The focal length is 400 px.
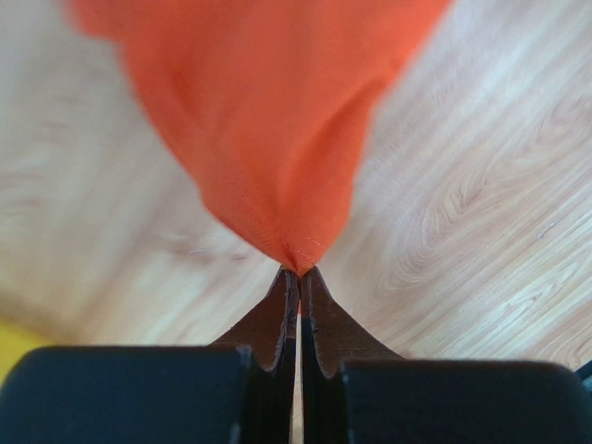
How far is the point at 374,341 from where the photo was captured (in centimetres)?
8.0

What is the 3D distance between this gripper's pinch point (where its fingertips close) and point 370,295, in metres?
0.132

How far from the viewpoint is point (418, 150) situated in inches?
8.96

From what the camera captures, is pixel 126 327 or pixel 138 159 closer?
pixel 138 159

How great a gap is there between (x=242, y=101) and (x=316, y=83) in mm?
39

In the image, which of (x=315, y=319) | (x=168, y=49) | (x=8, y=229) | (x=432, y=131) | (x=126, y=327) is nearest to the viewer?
(x=315, y=319)

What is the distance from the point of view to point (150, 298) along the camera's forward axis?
10.54 inches

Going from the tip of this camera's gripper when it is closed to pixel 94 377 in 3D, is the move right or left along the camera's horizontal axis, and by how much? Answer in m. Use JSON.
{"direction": "left", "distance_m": 0.018}

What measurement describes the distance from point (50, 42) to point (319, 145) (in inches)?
5.76

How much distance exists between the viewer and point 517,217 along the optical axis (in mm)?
245

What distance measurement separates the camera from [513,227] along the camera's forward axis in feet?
0.813

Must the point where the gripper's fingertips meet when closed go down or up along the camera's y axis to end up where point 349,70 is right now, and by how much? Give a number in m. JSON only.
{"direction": "up", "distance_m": 0.097}

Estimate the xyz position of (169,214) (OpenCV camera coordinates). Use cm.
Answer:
(-7.6, -0.5, 24.3)

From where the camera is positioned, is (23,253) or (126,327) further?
(126,327)

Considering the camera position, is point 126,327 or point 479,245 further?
point 126,327

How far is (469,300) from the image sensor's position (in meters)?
0.270

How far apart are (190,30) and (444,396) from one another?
0.209 meters

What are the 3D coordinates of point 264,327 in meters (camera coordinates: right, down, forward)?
(-0.007, 0.023, 0.087)

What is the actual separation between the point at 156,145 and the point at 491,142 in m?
0.189

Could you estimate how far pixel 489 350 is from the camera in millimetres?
288

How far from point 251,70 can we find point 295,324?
15.0cm

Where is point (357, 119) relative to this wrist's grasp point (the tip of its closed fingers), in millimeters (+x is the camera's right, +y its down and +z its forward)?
(32, -76, 68)

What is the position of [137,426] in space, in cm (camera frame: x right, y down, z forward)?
(-1.2, 1.5, 3.0)

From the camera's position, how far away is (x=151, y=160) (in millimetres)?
229

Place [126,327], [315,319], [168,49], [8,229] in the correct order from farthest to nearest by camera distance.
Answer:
[126,327]
[8,229]
[168,49]
[315,319]

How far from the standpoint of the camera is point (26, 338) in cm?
27.5

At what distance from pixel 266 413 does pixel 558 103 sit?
240 millimetres
